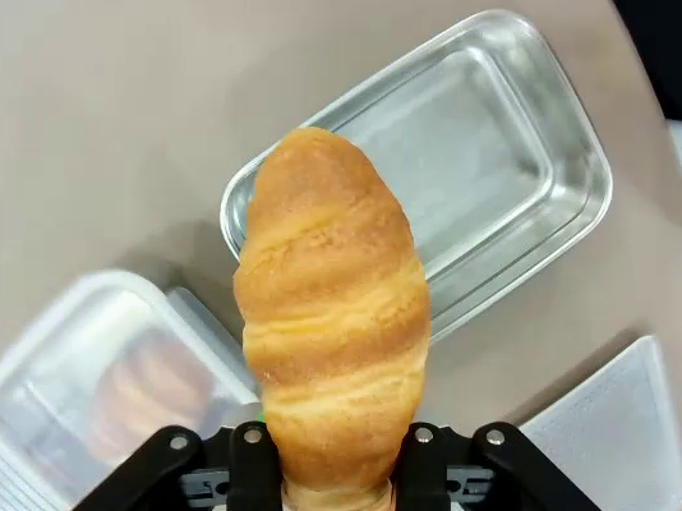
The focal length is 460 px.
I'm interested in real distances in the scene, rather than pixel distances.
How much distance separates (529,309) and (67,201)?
31.1cm

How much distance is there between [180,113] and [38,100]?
0.099 metres

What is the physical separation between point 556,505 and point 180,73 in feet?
0.856

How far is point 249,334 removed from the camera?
10.6 cm

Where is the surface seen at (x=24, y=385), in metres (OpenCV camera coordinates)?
(-0.230, 0.096, 0.274)

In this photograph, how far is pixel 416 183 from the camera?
0.872ft

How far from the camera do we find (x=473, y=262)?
264 millimetres

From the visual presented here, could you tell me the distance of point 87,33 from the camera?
0.227 metres

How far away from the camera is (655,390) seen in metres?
0.326

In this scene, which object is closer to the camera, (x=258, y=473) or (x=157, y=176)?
(x=258, y=473)

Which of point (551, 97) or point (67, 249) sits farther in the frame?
point (67, 249)

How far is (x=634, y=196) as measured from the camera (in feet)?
0.910

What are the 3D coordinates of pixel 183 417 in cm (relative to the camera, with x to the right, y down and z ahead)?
(-9.6, 10.0, 26.2)

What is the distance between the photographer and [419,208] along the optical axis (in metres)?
0.270

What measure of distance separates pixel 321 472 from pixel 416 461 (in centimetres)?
2.2

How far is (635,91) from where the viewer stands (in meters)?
0.256
